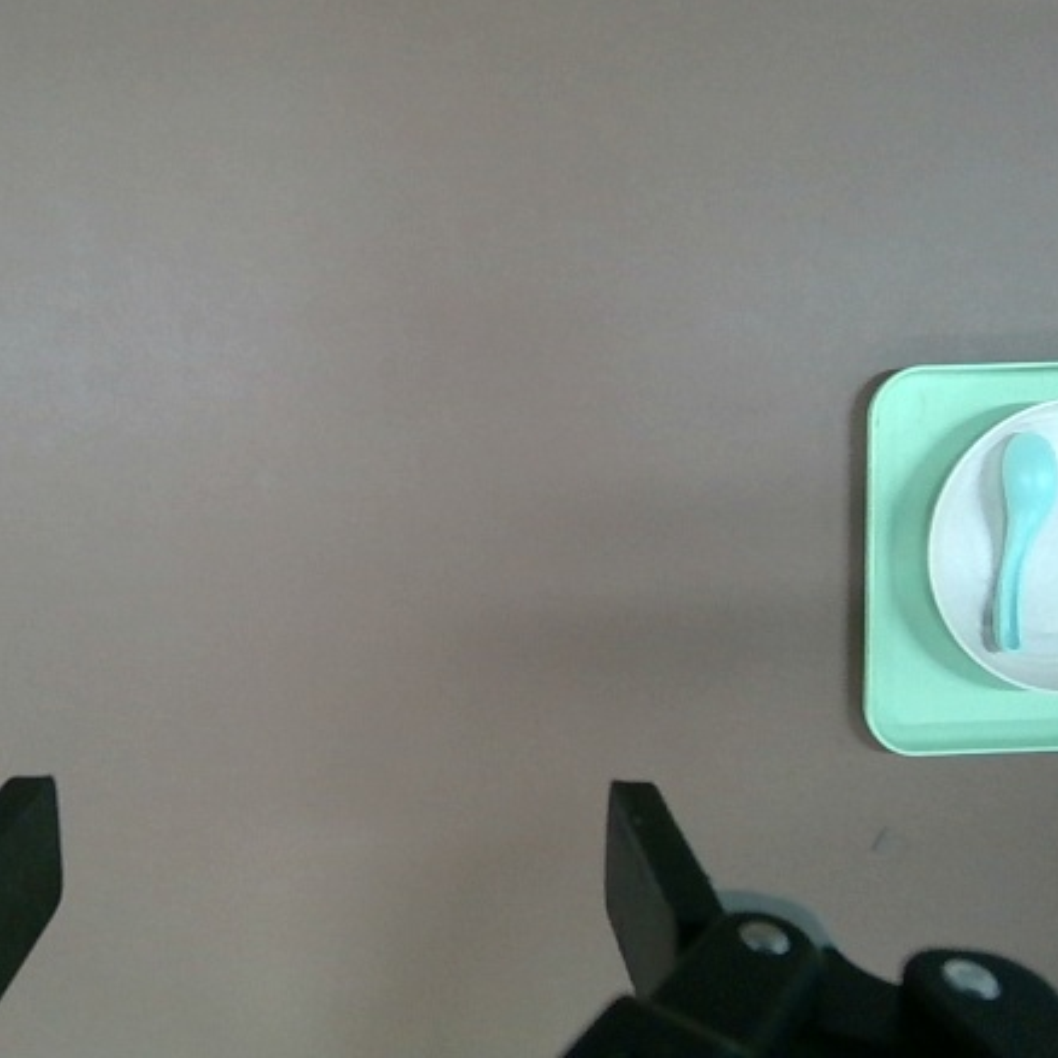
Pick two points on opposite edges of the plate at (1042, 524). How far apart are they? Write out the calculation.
Real span ≈ 19.3 cm
Opposite edges: (1042, 404), (1042, 689)
Span in the image = 689 − 404 = 285 px
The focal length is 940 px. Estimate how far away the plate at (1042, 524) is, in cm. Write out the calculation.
Distance from the camera = focal length × real span / span in the image = 940 × 19.3 / 285 = 63.7 cm
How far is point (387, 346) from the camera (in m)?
0.62
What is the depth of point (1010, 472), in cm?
61.2
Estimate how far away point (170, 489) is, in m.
0.63
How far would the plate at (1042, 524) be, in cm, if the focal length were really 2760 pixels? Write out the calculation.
Distance from the camera = focal length × real span / span in the image = 2760 × 19.3 / 285 = 186.9 cm
